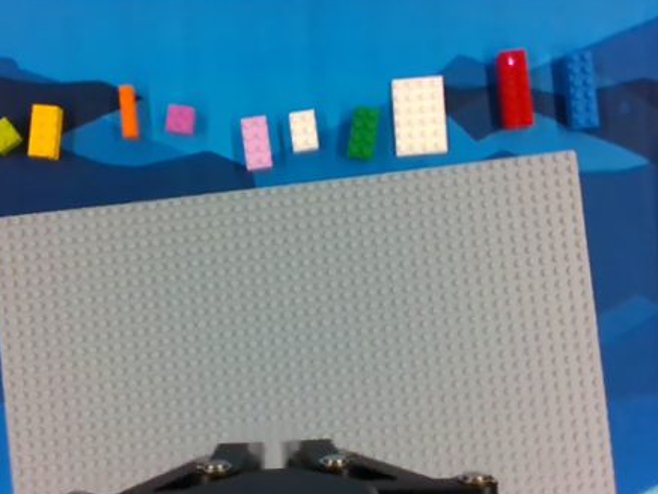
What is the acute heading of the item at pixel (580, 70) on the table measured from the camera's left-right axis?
88 degrees.
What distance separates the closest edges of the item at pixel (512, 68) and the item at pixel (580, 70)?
0.018 m.
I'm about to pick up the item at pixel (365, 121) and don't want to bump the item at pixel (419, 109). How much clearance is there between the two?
0.008 m.
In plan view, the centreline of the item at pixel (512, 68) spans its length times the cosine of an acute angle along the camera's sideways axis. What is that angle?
82 degrees.
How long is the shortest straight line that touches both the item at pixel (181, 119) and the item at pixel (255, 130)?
0.026 m.
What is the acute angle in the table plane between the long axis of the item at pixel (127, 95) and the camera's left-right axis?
83 degrees.
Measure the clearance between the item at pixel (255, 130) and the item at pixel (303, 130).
0.011 m.
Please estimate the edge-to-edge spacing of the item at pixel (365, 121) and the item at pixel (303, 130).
0.016 m.
